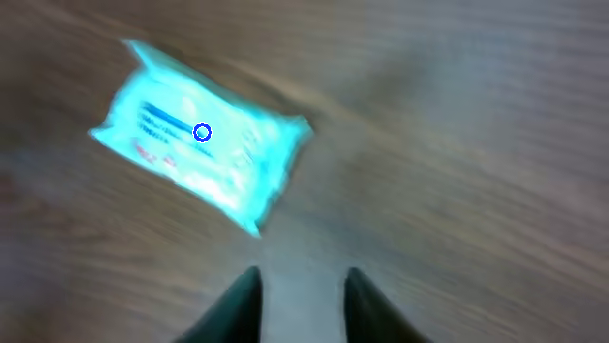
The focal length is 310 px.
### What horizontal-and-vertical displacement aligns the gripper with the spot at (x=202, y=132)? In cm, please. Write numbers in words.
left six centimetres, then up one centimetre

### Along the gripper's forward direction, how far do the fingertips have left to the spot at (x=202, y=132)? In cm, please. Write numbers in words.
eleven centimetres

